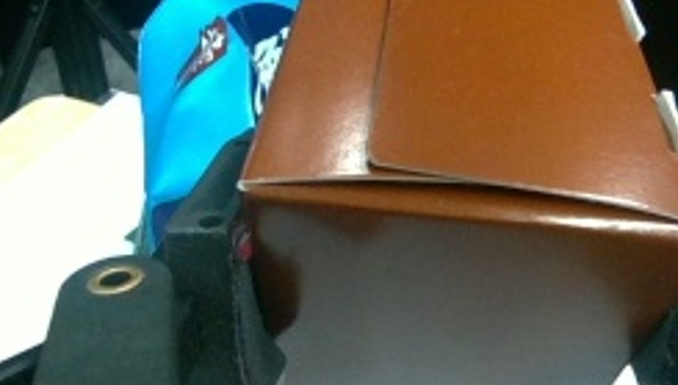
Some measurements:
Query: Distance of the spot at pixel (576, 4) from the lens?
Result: 10.0 centimeters.
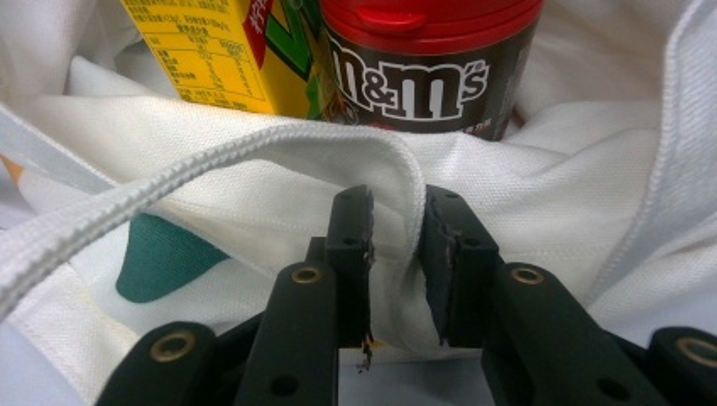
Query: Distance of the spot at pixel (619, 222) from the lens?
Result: 9.2 centimeters.
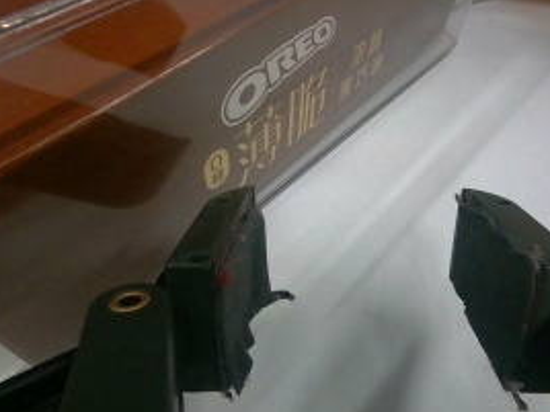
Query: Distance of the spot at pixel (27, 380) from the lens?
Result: 6.4 centimeters.
